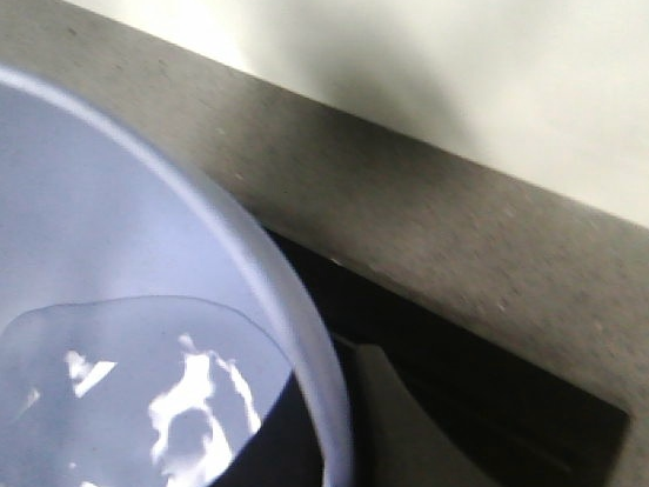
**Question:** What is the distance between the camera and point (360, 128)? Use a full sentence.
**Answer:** Seen from the camera, point (360, 128) lies at a depth of 41.6 cm.

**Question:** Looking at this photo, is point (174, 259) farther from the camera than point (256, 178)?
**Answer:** no

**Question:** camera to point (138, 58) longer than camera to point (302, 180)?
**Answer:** yes

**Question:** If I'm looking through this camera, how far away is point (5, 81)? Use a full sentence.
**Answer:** In this image, the depth of point (5, 81) is roughly 12.9 cm.

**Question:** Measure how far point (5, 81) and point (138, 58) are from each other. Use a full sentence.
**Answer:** Going straight from point (5, 81) to point (138, 58) covers 38.8 cm.

